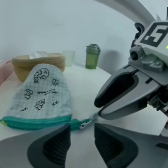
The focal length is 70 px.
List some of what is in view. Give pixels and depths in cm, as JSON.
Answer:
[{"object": "zipper", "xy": [35, 123], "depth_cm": 9.7}]

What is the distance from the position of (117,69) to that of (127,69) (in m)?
0.815

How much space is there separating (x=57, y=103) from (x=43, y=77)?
7.8cm

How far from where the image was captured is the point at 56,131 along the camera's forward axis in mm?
64

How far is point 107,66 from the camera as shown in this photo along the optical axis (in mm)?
798

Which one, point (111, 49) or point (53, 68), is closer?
point (53, 68)

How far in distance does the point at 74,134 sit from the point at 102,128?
0.062 m

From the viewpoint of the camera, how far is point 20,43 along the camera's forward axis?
40.9cm

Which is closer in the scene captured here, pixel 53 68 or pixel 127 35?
pixel 53 68

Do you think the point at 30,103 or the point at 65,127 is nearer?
the point at 65,127

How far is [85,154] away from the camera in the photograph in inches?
3.21

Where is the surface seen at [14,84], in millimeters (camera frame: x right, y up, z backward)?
(-251, 1, -207)

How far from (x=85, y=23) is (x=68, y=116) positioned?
2.231 feet

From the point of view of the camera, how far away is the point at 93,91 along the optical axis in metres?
0.245

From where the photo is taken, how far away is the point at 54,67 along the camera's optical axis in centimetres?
19.6

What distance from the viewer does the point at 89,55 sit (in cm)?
42.7

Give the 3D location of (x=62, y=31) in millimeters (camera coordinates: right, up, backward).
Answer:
(-167, 408, -487)

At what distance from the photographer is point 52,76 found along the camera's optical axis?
7.41 inches
